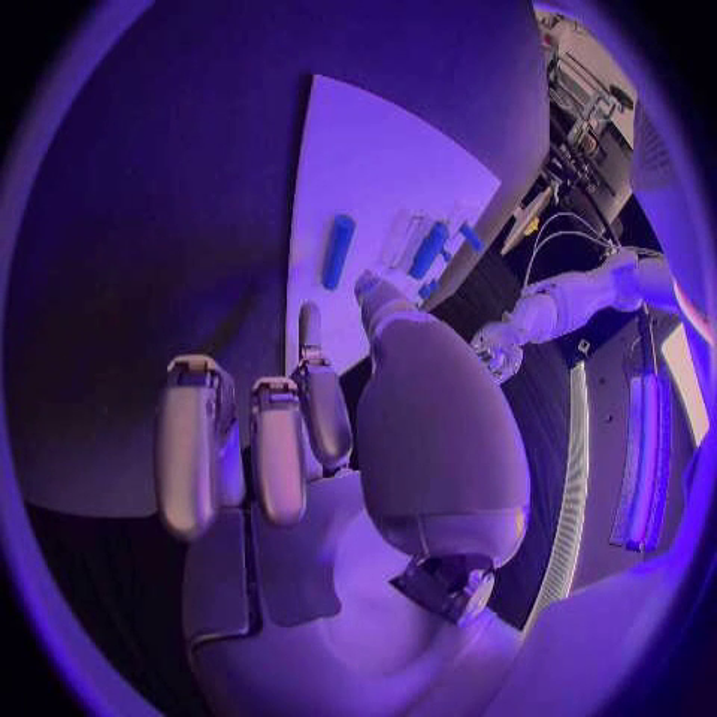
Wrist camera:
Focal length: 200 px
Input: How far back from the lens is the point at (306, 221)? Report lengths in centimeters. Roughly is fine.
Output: The depth is 12 cm.
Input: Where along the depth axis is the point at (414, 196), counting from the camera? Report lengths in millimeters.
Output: Estimated at 163 mm.
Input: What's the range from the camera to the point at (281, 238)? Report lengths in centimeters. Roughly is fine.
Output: The depth is 11 cm.
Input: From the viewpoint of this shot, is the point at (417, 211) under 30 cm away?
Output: Yes.
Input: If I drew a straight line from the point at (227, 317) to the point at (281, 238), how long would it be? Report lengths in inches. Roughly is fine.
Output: Approximately 2 in.
